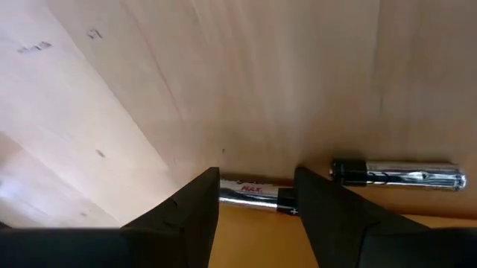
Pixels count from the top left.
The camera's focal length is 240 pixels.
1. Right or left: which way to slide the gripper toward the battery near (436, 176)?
Right.
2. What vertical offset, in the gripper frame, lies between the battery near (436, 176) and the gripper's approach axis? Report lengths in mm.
Up: 11mm.
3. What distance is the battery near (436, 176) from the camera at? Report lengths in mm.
88mm.
